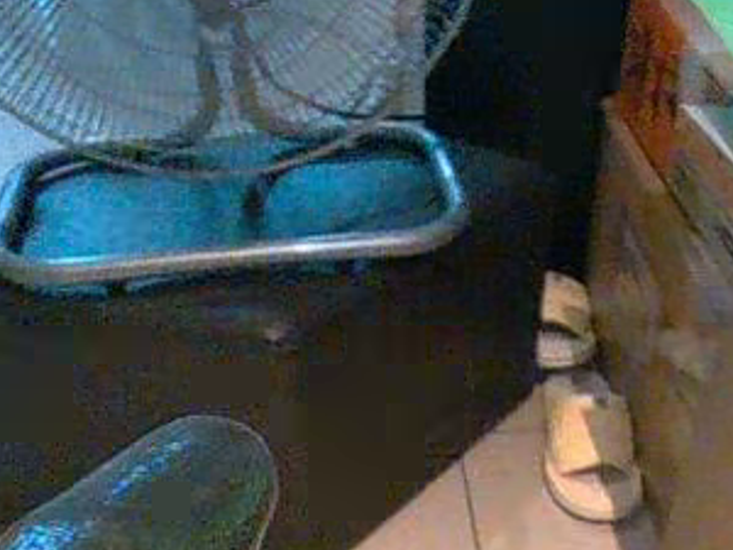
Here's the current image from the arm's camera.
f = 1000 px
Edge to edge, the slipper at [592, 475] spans 8.8 cm.
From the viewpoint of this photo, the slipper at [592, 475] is 101.9 cm away.
